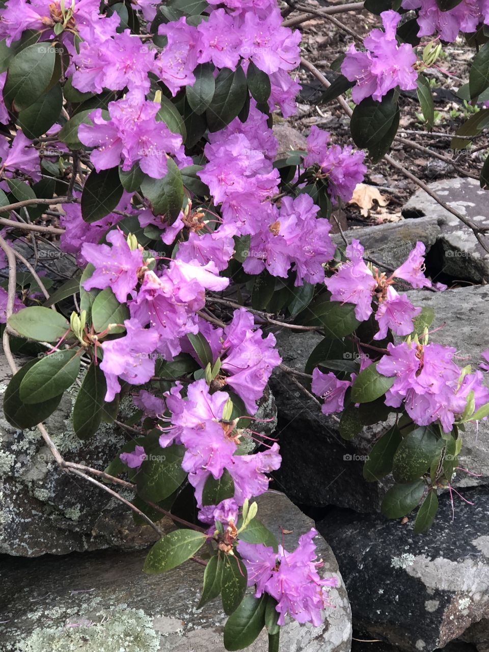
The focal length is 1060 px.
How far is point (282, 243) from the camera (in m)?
1.02
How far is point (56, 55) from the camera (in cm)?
89.6
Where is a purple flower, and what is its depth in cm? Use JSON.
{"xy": [130, 137], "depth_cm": 84.6}
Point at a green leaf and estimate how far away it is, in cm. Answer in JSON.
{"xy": [89, 403], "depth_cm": 83.4}
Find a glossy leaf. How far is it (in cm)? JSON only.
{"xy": [172, 550], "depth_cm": 83.7}
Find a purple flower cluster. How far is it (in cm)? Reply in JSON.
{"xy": [289, 578], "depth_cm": 87.6}
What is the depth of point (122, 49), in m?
0.85
